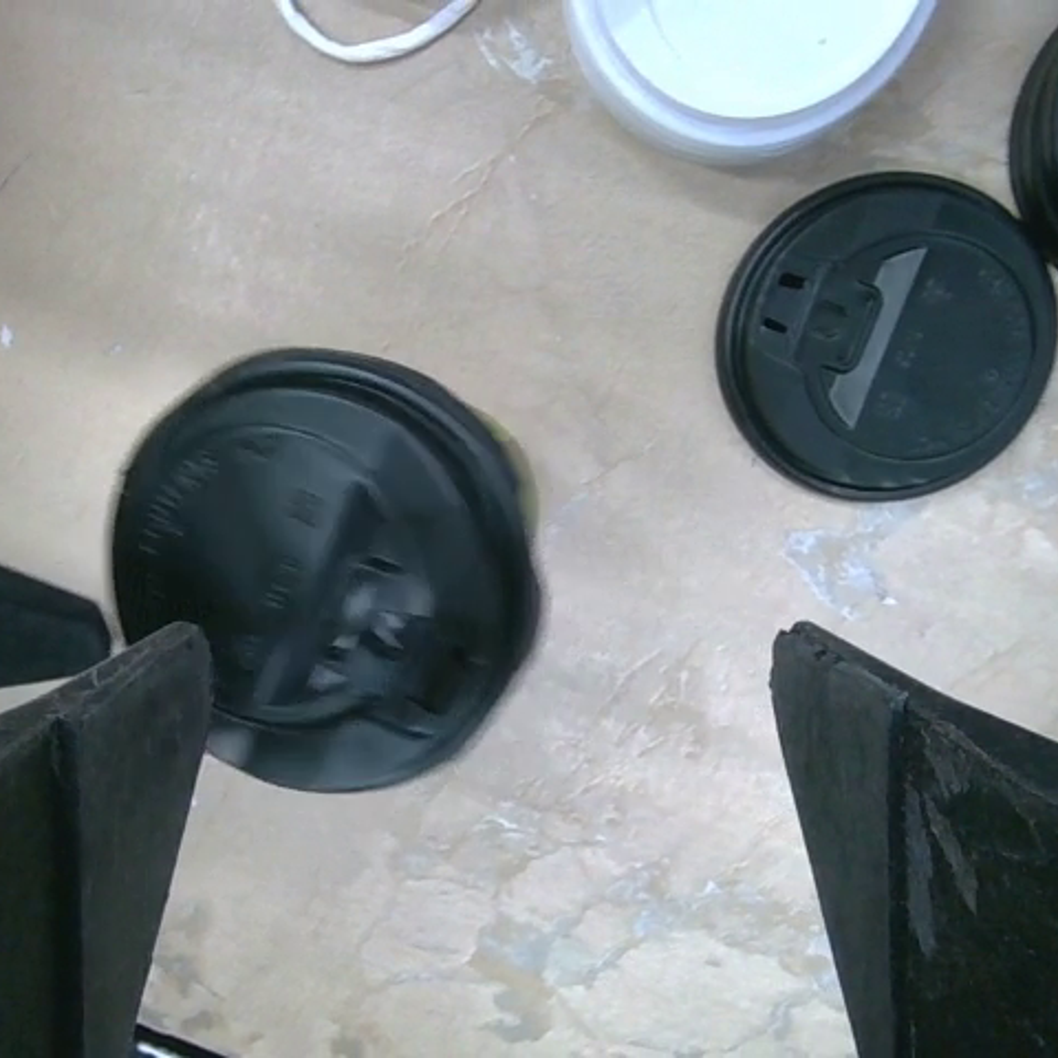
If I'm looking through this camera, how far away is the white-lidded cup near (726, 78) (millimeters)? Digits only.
222

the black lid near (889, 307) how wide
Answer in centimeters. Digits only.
8.6

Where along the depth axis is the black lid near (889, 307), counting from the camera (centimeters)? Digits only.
25.4

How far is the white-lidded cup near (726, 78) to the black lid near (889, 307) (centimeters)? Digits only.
7.5

